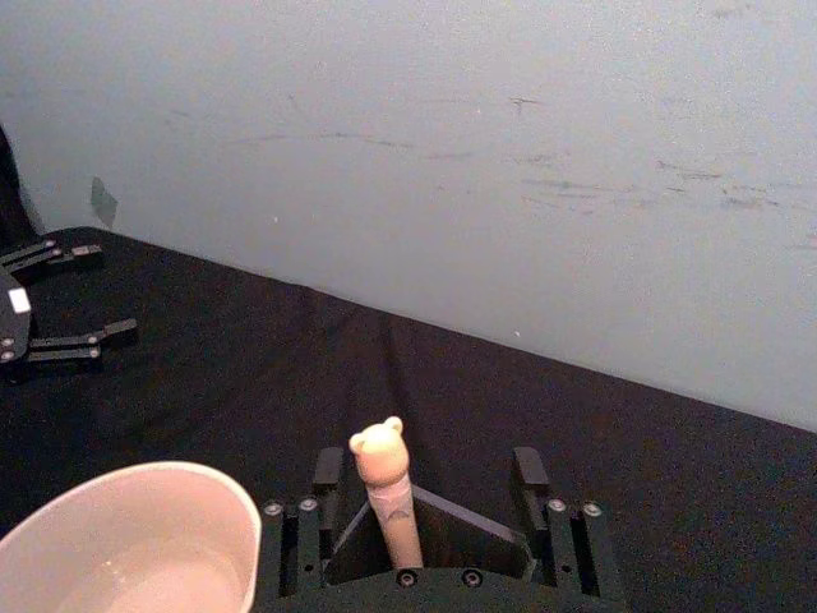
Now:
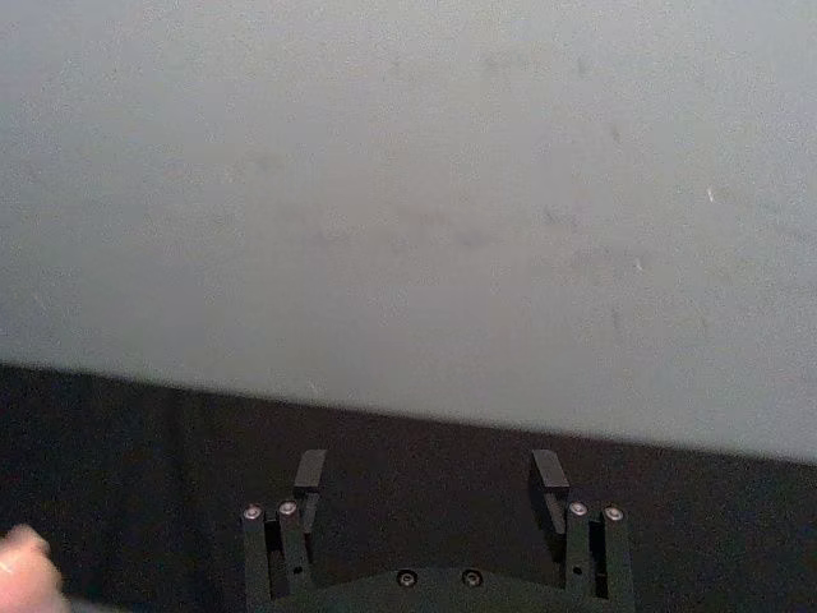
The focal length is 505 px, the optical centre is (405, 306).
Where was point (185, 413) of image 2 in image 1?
[394, 335]
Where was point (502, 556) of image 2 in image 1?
[728, 538]
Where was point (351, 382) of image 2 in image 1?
[558, 333]
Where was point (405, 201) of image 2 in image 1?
[670, 150]
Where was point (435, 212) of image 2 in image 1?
[704, 165]
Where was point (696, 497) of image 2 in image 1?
out of view
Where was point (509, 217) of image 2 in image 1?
[800, 178]
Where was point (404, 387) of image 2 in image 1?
[615, 347]
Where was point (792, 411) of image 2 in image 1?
out of view
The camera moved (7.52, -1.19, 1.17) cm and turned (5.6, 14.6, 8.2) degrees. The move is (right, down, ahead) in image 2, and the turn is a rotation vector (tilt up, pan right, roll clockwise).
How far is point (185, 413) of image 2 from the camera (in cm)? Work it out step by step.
Match in image 1: (394, 335)
Lens distortion: small
Without the rotation = (394, 335) rotated by (-5.6, -14.6, -8.2) degrees = (269, 398)
Shift in x = 269 - 185 = 84 px
Pixels from centre = 269 - 405 = -136 px
Depth = (focal length · move right - pixels from centre · move ahead) / shift = (505 · 7.52 - (-136) · 1.17) / 84 = (3797.6 - (-159.12)) / 84 = 3956.72 / 84 = 47.1 cm
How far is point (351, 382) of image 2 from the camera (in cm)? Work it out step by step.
Match in image 1: (558, 333)
Lens distortion: small
Without the rotation = (558, 333) rotated by (-5.6, -14.6, -8.2) degrees = (432, 368)
Shift in x = 432 - 351 = 81 px
Pixels from centre = 432 - 405 = 27 px
Depth = (focal length · move right - pixels from centre · move ahead) / shift = (505 · 7.52 - 27 · 1.17) / 81 = (3797.6 - 31.59) / 81 = 3766.01 / 81 = 46.5 cm
